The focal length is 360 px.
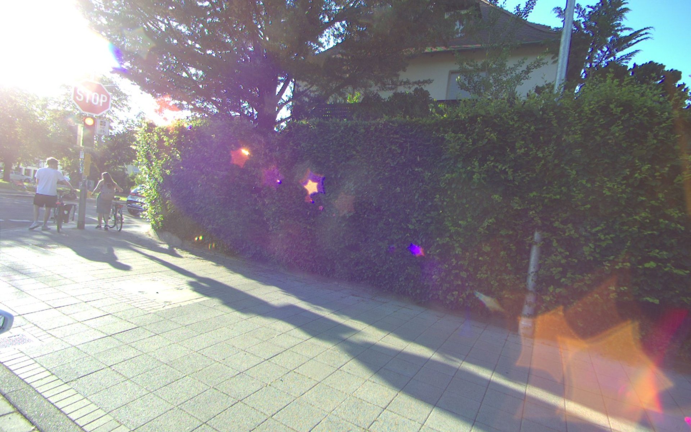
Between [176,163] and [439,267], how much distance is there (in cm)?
634

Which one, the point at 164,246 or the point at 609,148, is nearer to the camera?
the point at 609,148

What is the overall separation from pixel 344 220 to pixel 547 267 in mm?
3120

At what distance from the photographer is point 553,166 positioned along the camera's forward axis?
4.54 m

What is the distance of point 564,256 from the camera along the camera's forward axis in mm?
4537

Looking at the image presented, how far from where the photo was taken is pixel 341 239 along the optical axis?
20.8 ft

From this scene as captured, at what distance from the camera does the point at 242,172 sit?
727 centimetres

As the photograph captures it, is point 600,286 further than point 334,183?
No

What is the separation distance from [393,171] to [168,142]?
5697mm

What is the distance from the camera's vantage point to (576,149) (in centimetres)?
445

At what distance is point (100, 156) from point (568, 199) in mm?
35562

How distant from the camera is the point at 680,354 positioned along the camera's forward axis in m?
4.09

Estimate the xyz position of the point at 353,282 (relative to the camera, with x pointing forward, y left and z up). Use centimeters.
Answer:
(626, -11, -97)

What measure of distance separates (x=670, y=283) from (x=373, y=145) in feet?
13.8

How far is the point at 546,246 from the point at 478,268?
93 centimetres

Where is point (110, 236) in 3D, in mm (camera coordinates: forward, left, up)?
(9319, 6217, -280)

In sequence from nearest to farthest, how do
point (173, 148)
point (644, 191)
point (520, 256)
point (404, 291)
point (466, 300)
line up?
point (644, 191) < point (520, 256) < point (466, 300) < point (404, 291) < point (173, 148)

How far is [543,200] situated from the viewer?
468 centimetres

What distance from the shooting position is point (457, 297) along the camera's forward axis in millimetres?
5270

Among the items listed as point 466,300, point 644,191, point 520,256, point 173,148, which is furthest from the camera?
point 173,148

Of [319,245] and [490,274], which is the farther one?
[319,245]

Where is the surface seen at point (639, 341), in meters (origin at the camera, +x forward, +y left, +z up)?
(4.27, -3.52, -1.34)

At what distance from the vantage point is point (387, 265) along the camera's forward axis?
5878 millimetres
